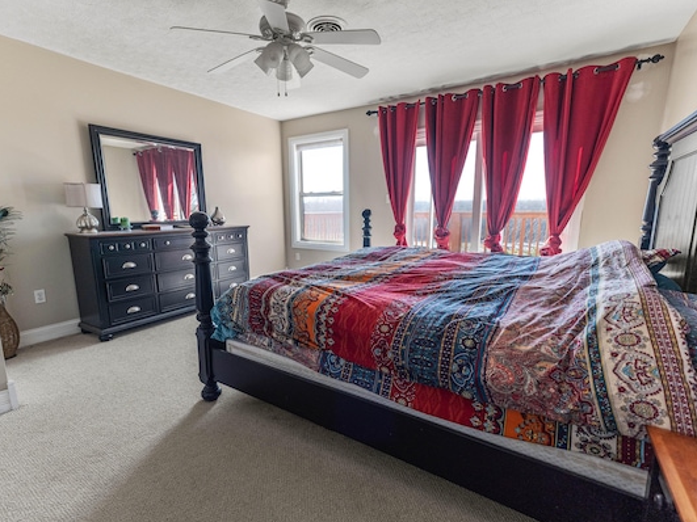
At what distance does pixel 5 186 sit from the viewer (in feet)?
8.94

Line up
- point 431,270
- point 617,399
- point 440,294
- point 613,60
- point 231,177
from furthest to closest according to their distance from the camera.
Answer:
point 231,177 → point 613,60 → point 431,270 → point 440,294 → point 617,399

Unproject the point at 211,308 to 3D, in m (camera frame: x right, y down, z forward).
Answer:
(-0.83, 0.29, 2.03)

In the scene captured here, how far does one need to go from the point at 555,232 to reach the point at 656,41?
1694mm

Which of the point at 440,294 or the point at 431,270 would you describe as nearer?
the point at 440,294

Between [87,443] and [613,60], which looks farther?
[613,60]

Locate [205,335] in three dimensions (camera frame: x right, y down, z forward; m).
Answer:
(-0.87, 0.45, 2.02)

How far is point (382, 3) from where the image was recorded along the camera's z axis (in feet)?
7.44

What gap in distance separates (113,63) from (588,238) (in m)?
4.86

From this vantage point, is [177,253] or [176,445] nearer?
[176,445]

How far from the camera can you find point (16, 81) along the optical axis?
2724 mm

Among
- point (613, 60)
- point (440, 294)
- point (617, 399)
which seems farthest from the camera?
point (613, 60)

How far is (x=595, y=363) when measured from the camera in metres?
1.04

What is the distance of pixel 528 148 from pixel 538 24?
1.15m

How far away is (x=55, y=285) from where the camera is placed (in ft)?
10.0

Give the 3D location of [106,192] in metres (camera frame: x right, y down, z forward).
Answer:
(-2.37, -0.68, 3.28)

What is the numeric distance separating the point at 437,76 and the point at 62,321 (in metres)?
4.40

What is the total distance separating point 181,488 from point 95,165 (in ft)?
10.2

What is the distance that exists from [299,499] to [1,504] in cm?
123

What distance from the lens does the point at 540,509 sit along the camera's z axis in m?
1.17

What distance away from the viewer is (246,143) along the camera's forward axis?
4.69 metres

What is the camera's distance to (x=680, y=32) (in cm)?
267

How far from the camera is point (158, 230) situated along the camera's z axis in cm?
347
